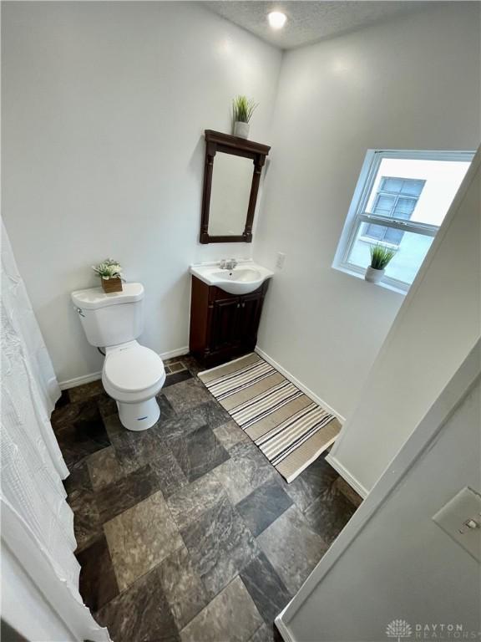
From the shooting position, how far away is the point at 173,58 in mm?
1485

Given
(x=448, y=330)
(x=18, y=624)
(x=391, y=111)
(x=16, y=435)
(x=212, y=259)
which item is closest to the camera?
(x=18, y=624)

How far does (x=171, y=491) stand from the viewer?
142cm

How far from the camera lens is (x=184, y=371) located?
2287 mm

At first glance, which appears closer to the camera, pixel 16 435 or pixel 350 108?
pixel 16 435

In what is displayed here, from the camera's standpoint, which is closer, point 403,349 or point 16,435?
point 16,435

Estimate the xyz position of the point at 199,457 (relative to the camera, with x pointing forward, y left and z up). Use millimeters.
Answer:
(1602, 257, -867)

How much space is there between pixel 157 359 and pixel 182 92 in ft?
5.60

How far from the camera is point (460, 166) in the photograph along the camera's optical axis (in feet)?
4.33

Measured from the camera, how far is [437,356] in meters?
1.11

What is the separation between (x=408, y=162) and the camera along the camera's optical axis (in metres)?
1.49

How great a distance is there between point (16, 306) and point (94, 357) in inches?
30.5

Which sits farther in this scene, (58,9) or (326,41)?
(326,41)

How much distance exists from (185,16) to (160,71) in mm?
317

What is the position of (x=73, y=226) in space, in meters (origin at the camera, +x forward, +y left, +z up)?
(1.54, 1.02, 0.58)

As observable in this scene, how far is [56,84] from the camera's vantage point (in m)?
1.25

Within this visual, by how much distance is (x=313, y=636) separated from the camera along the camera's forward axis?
879mm

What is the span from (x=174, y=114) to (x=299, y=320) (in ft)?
5.53

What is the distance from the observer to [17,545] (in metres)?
0.56

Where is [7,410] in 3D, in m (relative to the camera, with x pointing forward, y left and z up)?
(0.78, 0.72, -0.28)

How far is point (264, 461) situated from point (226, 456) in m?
0.25

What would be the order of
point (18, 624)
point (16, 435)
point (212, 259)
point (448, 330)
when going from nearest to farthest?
point (18, 624) < point (16, 435) < point (448, 330) < point (212, 259)

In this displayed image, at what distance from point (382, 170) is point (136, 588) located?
8.25 feet
